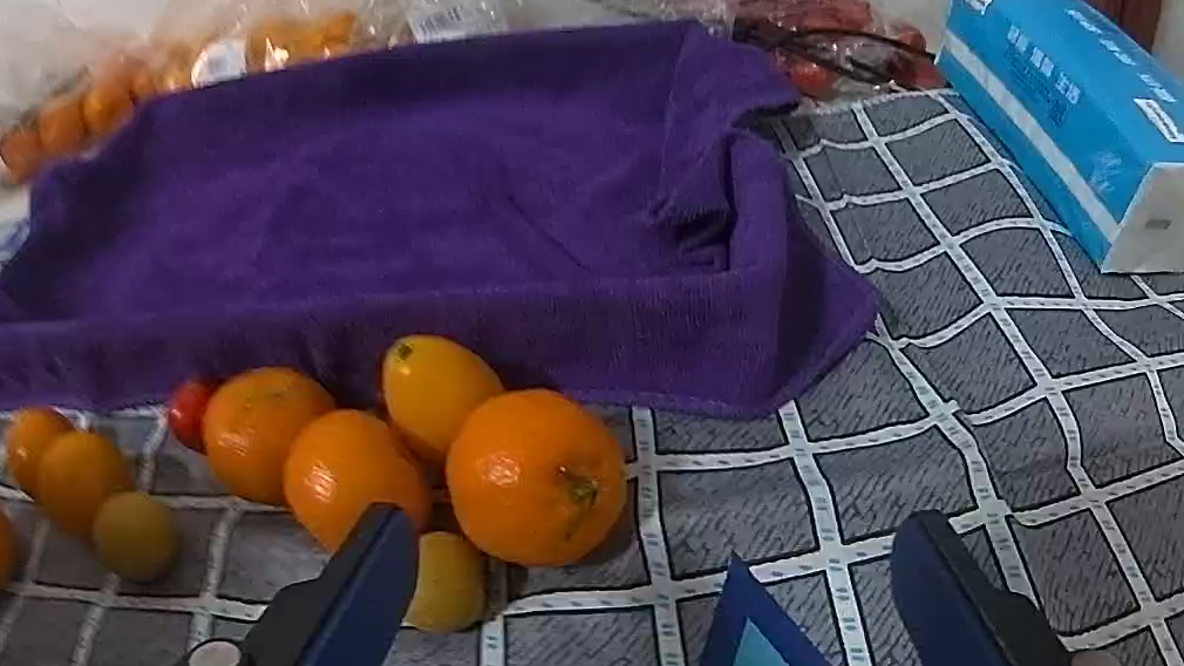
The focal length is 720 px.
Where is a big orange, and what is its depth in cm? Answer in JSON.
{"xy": [537, 471], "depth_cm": 15.8}
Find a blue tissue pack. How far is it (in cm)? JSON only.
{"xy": [1156, 185], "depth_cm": 20.6}
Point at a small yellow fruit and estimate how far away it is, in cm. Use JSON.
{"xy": [453, 578], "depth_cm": 15.8}
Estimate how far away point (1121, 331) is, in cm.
21.3
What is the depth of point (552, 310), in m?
0.197
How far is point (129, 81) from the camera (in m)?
0.407
